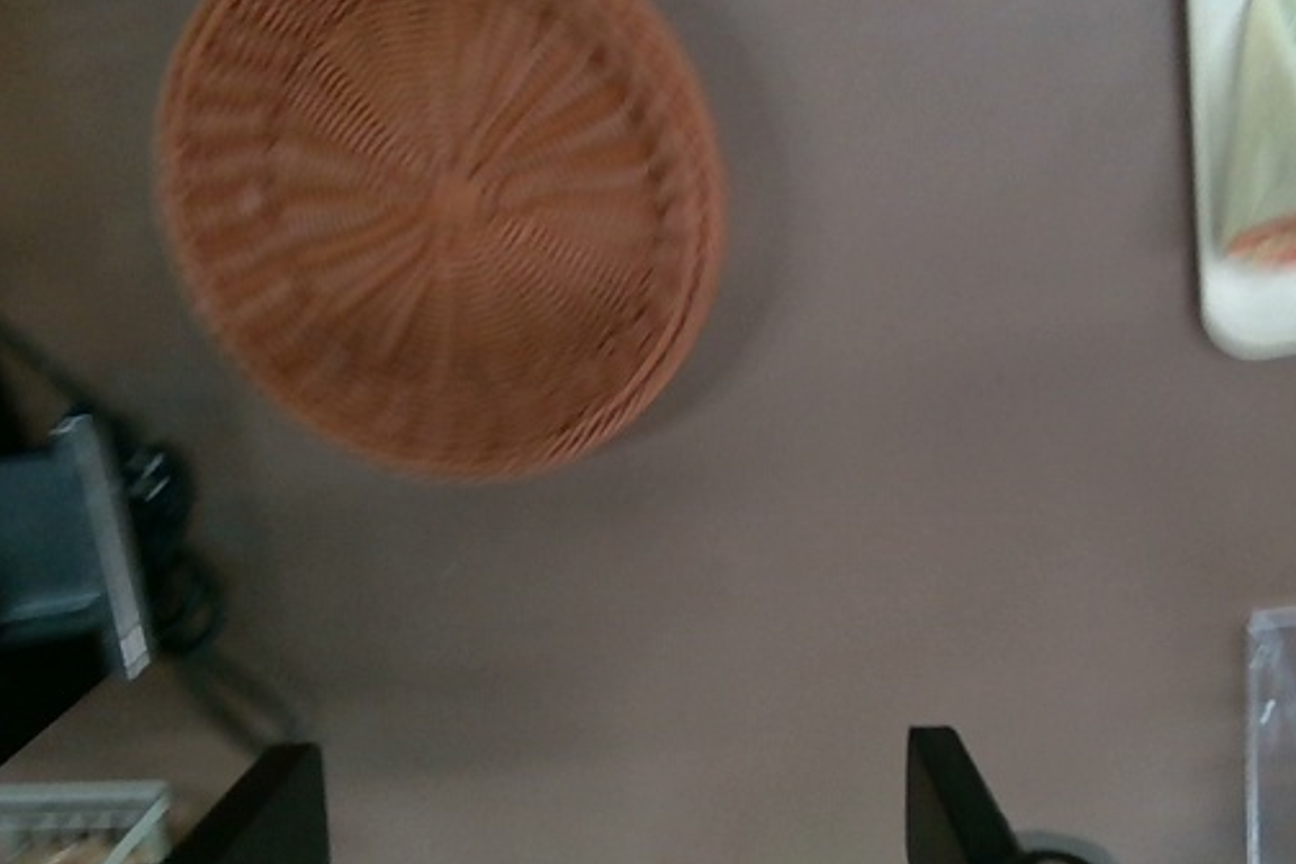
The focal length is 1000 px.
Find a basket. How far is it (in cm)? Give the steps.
Position in the image: (441, 189)
Opposite edges: (160, 185), (721, 185)
Size in pixels = 721 - 160 = 561 px
Physical size ~ 28.8 cm
Distance from the camera = focal length * physical size / size in pixels = 1000 * 28.8 / 561 = 51.3 cm
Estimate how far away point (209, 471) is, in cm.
60.2
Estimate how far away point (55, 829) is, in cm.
64.1
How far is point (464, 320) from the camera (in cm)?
56.3
